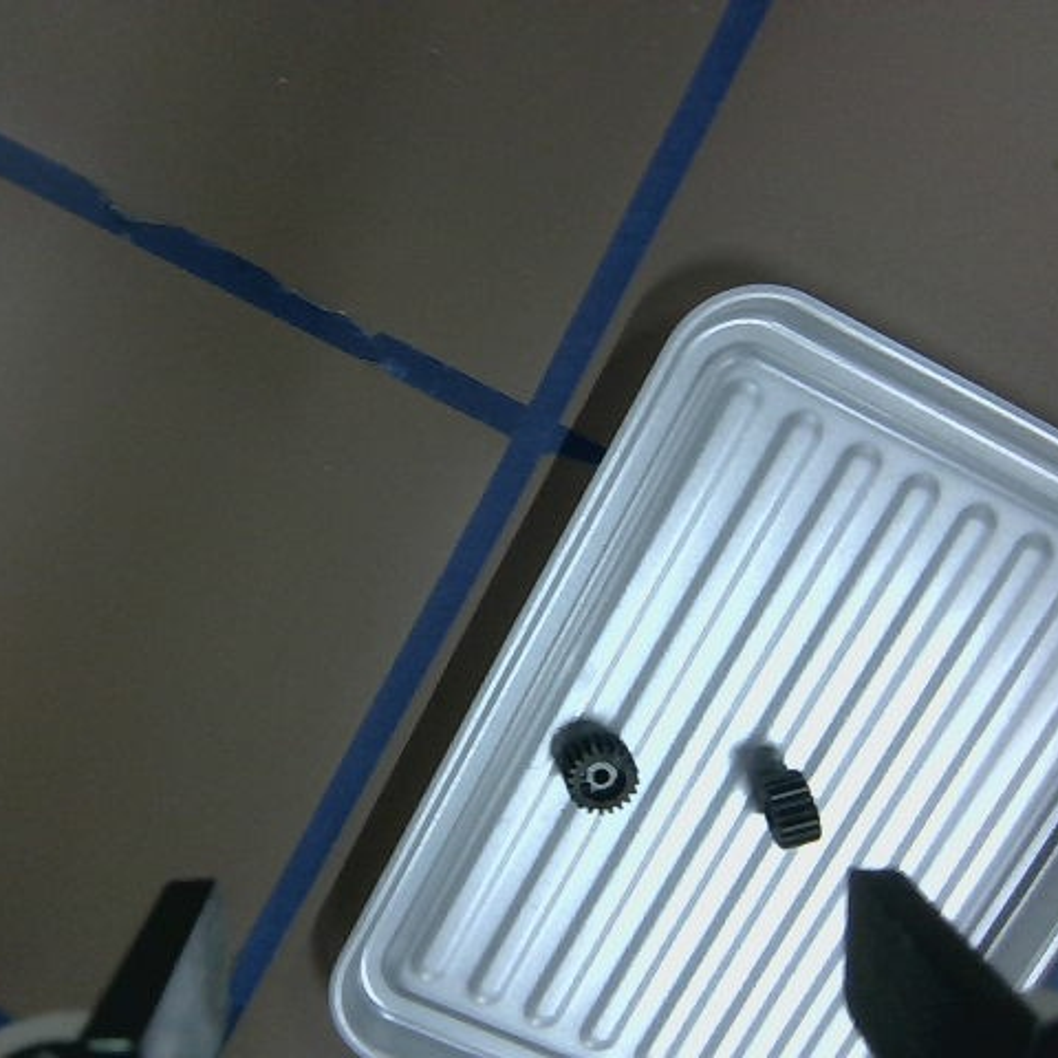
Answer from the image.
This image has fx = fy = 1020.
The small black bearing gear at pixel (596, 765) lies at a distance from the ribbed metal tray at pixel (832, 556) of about 91 mm.
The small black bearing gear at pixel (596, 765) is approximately 20 mm in width.
